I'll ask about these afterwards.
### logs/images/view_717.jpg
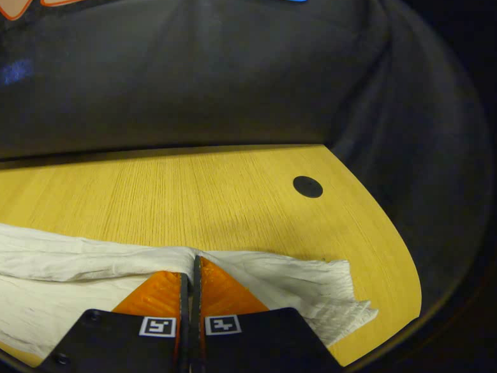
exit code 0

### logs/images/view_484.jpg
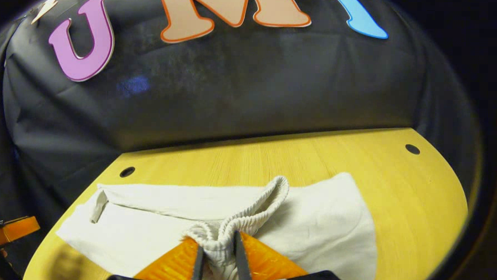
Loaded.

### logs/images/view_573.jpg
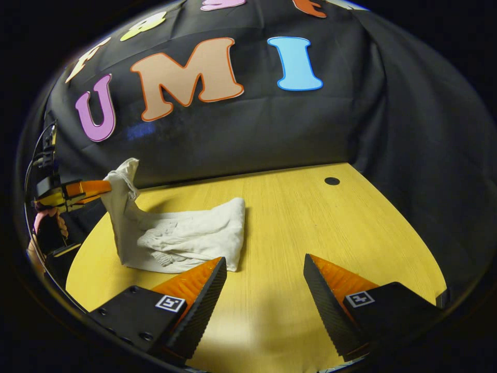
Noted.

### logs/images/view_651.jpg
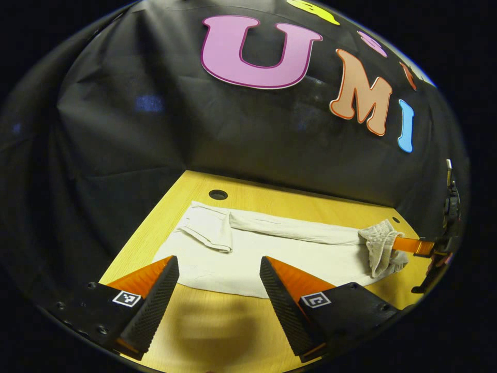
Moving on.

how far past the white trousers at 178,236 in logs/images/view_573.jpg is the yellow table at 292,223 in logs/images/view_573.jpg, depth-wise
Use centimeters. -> 5.6
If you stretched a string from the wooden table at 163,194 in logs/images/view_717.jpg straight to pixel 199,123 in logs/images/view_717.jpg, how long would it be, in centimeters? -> 13.9
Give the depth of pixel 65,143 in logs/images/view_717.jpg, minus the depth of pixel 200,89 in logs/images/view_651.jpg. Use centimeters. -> -13.7
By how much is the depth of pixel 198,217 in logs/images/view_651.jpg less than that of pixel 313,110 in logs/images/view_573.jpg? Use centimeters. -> 19.7
